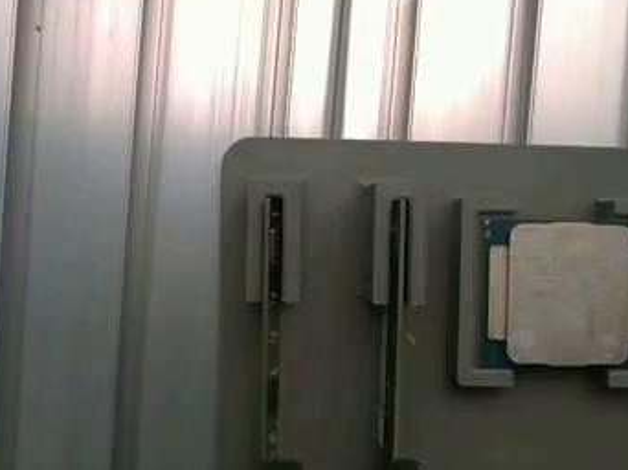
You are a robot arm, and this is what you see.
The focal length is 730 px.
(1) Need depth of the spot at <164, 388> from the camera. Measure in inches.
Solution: It's about 9.1 in away.
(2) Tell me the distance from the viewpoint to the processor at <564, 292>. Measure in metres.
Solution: It's about 0.219 m away.
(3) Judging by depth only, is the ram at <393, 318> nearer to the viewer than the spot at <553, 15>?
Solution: yes
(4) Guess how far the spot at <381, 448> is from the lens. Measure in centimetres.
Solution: Somewhere near 22.3 cm.
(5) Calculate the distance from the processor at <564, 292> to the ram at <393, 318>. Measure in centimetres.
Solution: That's roughly 5.5 cm.
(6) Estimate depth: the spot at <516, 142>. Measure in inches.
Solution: About 9.5 in from the camera.
